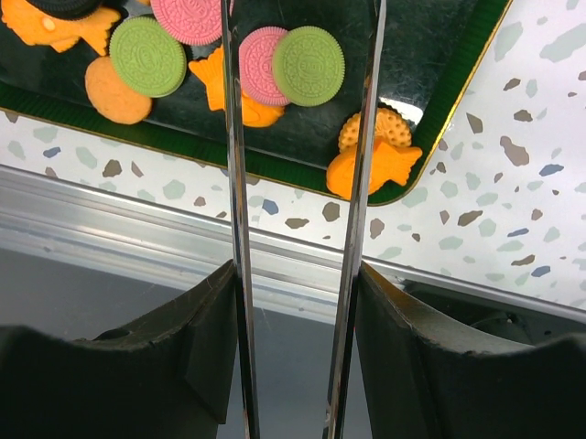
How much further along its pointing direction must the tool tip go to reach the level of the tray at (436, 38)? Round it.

roughly 0.14 meters

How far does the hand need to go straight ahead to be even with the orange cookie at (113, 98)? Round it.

roughly 0.13 meters

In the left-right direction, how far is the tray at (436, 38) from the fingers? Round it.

0.08 meters to the right

